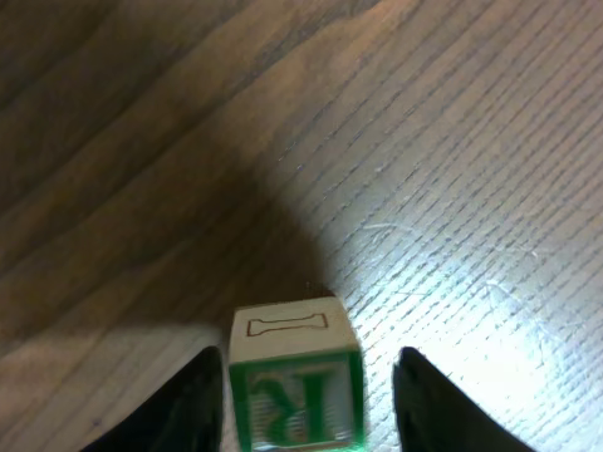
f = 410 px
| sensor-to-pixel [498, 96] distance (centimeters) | 11 |
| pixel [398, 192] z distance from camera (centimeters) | 11 |
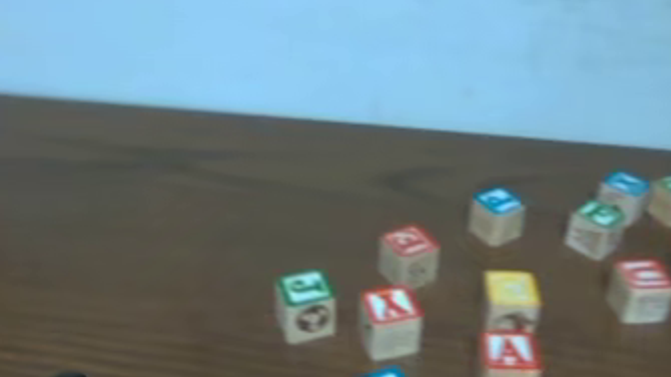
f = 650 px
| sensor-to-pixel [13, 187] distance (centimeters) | 55 |
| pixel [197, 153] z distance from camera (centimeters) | 60 |
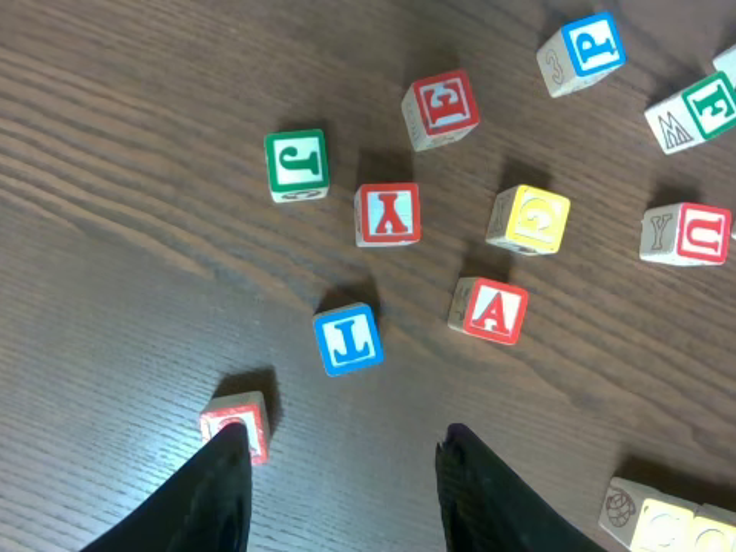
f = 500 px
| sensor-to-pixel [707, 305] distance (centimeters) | 31 |
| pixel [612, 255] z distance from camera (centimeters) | 30 |
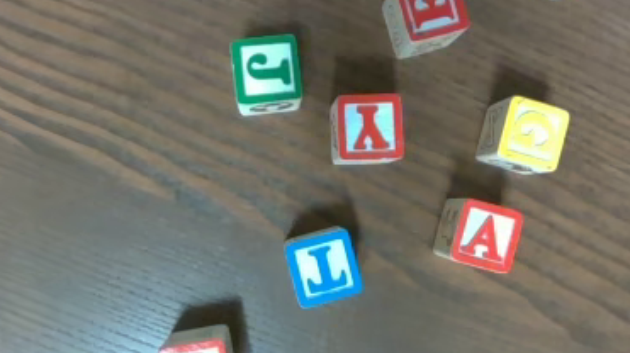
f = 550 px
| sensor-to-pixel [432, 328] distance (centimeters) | 28 |
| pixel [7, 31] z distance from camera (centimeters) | 27 |
